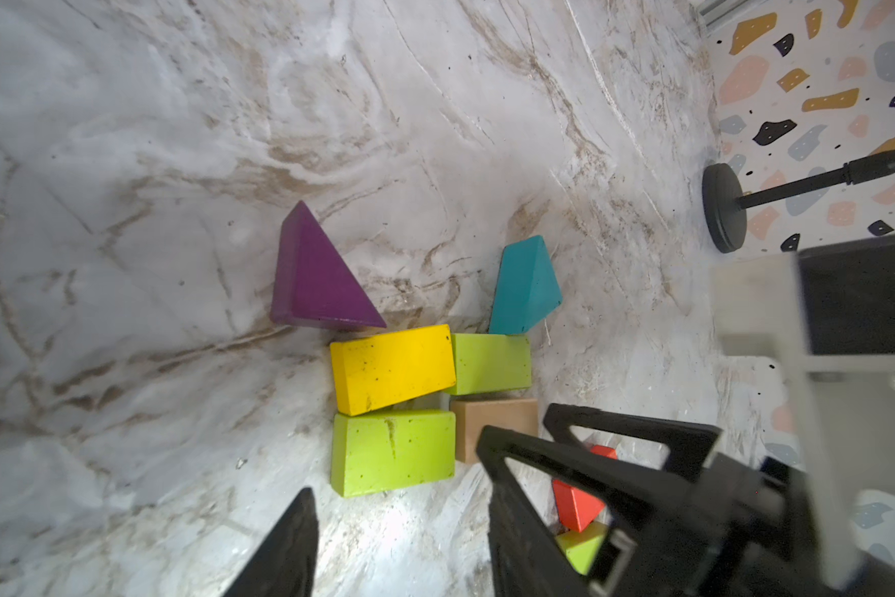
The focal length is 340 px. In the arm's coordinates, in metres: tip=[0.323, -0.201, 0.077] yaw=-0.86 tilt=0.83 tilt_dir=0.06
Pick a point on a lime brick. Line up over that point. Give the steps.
Lime brick: at (393, 445)
Where the gripper would land: (319, 451)
Offset right in the image ~ 0.028 m
Offset up in the image ~ 0.001 m
Image right, in the arm's axes = (cos(yaw), sin(yaw)) = (cos(-0.86), sin(-0.86)) = (0.652, -0.758)
Image up, in the arm's axes = (-sin(yaw), cos(yaw)) = (0.758, 0.652)
Move = offset right * image right + offset up * image up = 0.028 * (0.652, -0.758) + 0.001 * (0.758, 0.652) = (0.019, -0.021) m
Target = tip + move = (0.323, -0.201) + (0.019, -0.021) = (0.342, -0.222) m
Distance to move = sqrt(0.019**2 + (-0.021)**2) = 0.028 m
Lined up before the move (within 0.02 m)? 0.028 >= 0.02, so no
